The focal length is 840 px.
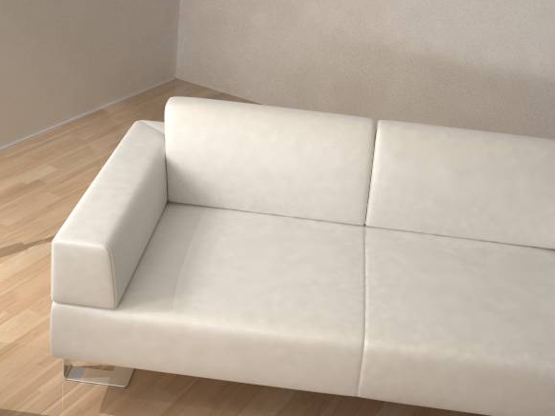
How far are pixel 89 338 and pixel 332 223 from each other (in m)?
0.90

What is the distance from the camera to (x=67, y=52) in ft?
13.9

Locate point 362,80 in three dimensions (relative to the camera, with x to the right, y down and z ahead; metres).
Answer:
(0.47, -0.69, 4.51)

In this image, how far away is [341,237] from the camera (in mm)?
2851

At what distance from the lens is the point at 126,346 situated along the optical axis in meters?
2.49

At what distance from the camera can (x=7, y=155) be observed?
13.3 ft

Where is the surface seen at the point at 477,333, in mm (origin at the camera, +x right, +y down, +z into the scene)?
(565, 348, 2465)

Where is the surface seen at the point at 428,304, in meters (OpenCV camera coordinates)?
(0.45, 0.28, 2.56)

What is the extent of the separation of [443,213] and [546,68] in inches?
58.3

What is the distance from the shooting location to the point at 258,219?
9.55 ft

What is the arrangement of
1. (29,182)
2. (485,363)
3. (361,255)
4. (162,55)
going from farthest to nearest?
(162,55) → (29,182) → (361,255) → (485,363)

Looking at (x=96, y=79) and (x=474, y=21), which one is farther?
(x=96, y=79)

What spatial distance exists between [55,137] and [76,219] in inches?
76.2

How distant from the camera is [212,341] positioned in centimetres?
245

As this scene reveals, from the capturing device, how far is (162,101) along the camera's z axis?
481 cm

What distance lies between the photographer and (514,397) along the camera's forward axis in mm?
2440

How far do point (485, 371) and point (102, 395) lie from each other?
3.76 feet

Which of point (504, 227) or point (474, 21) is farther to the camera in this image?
point (474, 21)

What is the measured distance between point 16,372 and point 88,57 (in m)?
2.09

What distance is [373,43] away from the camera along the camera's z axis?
4389 millimetres

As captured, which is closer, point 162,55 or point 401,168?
point 401,168

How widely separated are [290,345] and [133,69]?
2752mm

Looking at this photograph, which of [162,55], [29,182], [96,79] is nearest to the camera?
[29,182]
